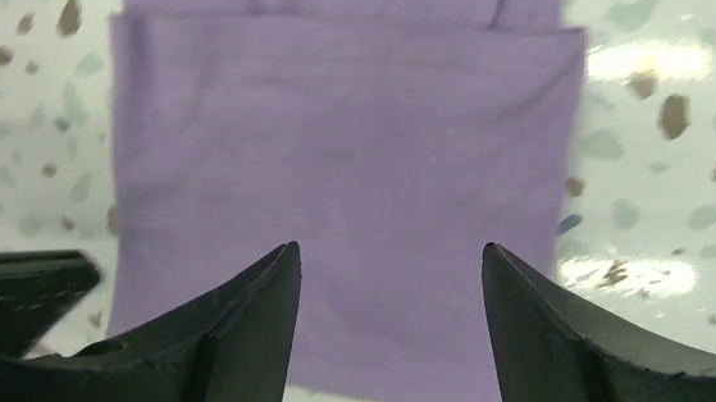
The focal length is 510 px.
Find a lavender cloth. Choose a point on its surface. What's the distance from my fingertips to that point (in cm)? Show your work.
Where the fingertips would meet: pixel (389, 256), depth: about 14.9 cm
Lavender cloth: pixel (393, 142), depth: about 26.1 cm
Forward = object depth - fingertip depth = 26.1 - 14.9 = 11.2 cm
Right of the fingertips: about 0.1 cm
Down from the fingertips: about -4.6 cm
Distance = sqrt(forward^2 + right^2 + down^2) = sqrt(11.2^2 + 0.1^2 + (-4.6)^2) = 12.1 cm
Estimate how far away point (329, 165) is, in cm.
27.1
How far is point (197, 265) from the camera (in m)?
0.299
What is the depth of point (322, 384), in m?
0.295
